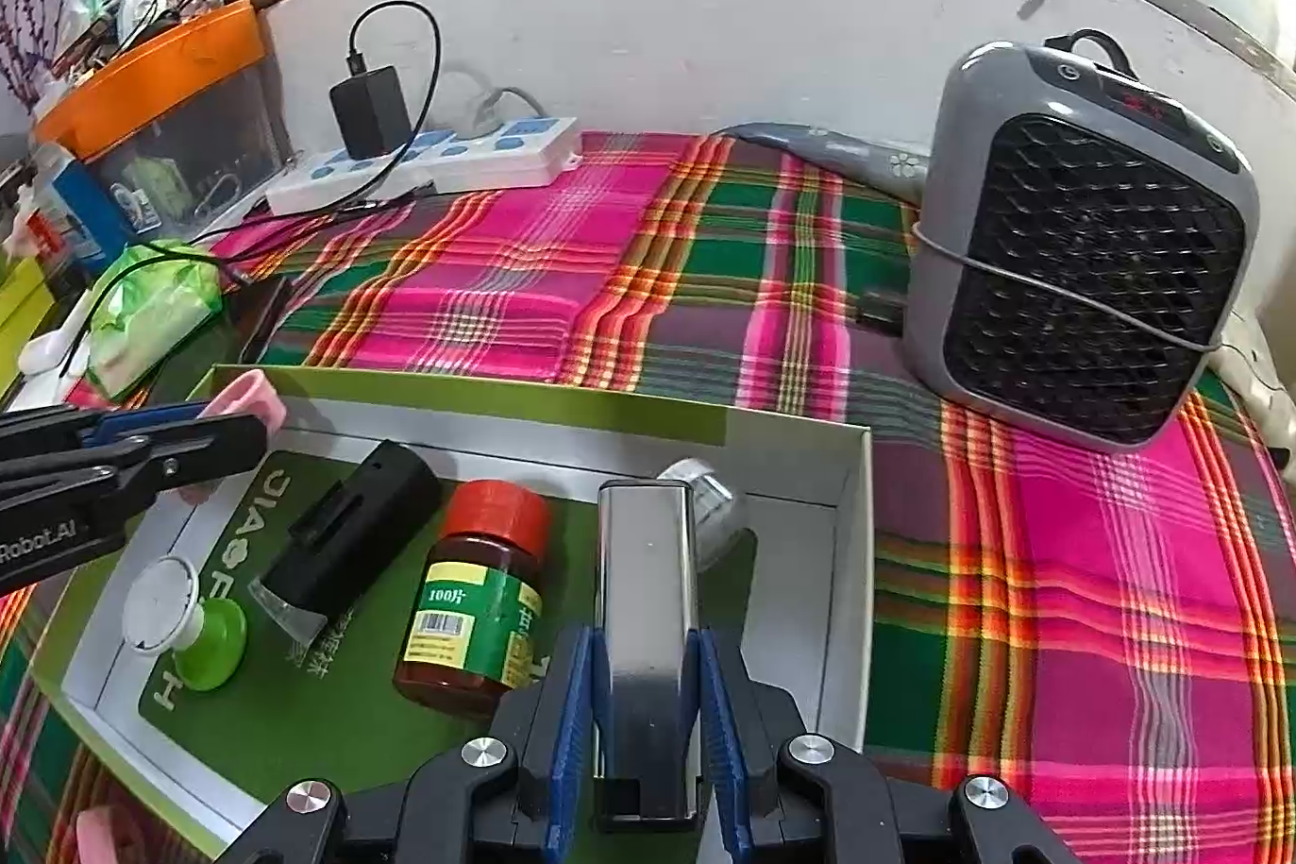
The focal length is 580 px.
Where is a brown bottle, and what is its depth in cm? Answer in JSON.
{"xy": [466, 651], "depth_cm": 11.8}
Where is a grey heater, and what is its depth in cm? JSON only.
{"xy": [1085, 228], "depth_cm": 11.6}
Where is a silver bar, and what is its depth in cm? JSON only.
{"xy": [645, 693], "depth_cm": 11.2}
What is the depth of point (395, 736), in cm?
13.5
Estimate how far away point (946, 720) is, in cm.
12.8
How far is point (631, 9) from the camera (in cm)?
31.5
